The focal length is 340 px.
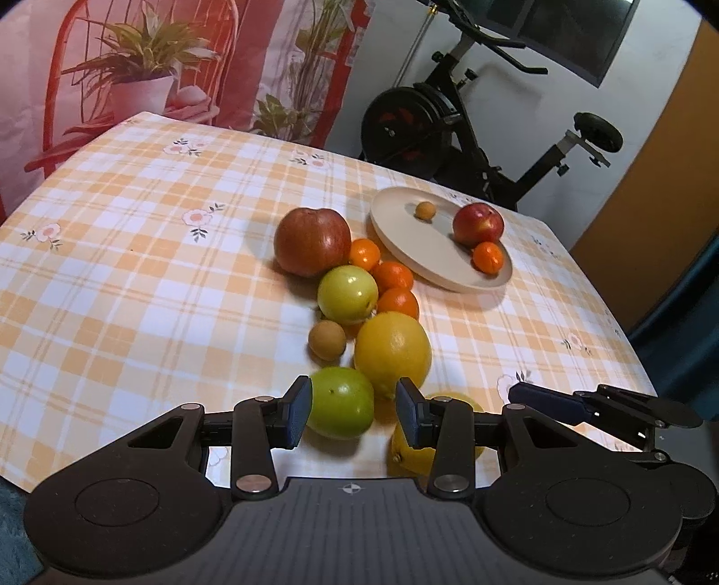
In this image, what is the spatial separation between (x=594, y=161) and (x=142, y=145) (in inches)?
51.73

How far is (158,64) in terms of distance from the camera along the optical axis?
43.3cm

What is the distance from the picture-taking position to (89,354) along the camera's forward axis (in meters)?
0.18

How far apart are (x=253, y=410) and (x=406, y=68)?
1.87 metres

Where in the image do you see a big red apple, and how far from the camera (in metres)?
[312, 240], 0.260 metres

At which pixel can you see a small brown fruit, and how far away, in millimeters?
(425,210), 426 millimeters

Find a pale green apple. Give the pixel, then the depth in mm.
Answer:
(347,293), 249 mm

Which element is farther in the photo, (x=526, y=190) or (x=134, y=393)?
(x=526, y=190)

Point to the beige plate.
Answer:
(404, 238)

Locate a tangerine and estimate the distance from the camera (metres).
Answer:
(488, 257), 0.382 metres

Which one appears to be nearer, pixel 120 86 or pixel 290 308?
pixel 290 308

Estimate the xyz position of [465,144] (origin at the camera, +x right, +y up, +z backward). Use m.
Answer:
(0.462, 0.654, -1.202)

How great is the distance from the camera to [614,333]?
44.0 centimetres

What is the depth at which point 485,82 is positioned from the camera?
4.088 feet

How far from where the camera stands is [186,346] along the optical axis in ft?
0.71

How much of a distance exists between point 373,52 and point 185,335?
159.4 cm

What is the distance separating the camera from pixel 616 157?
0.98m

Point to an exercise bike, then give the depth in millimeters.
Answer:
[454,121], 1174 millimeters

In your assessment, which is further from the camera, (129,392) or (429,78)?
(429,78)

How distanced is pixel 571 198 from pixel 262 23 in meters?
1.36

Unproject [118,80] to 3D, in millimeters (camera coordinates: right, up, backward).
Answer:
(-418, 401, -387)

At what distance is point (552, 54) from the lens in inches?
40.89

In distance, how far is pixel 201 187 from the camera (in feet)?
1.13
